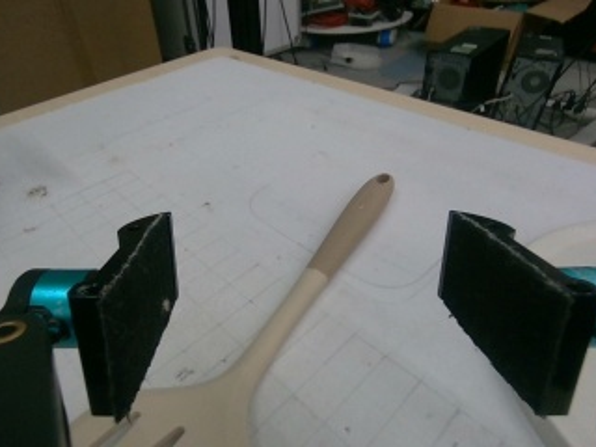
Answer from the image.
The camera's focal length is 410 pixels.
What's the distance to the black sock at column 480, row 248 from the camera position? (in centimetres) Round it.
no black sock in this image
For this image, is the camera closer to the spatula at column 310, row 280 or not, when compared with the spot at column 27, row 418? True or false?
false
